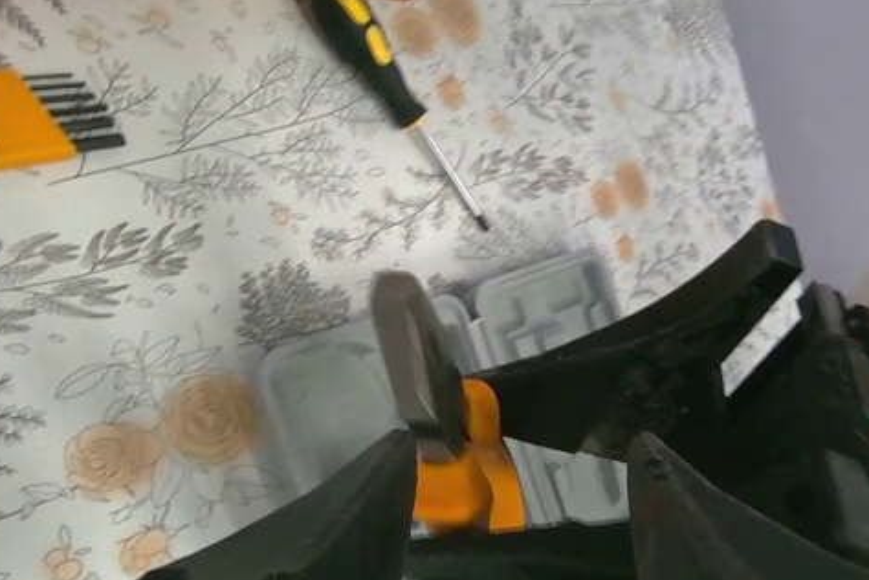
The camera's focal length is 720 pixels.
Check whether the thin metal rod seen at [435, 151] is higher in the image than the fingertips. yes
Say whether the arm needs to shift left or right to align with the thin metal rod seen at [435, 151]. left
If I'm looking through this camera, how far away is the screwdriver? 35.1 cm
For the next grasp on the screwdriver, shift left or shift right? left
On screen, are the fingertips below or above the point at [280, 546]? above
